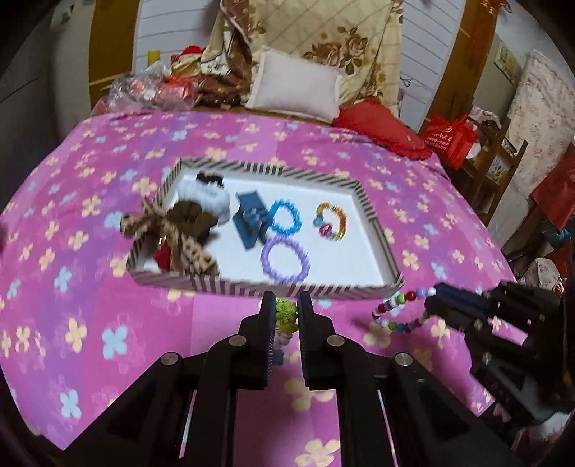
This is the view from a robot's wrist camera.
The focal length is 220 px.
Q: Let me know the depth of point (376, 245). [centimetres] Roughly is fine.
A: 32 centimetres
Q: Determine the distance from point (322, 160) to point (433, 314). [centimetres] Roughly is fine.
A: 45 centimetres
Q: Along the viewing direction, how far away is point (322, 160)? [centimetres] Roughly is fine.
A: 51 centimetres
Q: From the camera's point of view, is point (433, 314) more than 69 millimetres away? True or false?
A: True
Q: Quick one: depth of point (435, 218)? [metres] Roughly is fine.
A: 0.46 metres
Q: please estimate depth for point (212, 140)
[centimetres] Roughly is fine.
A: 48 centimetres
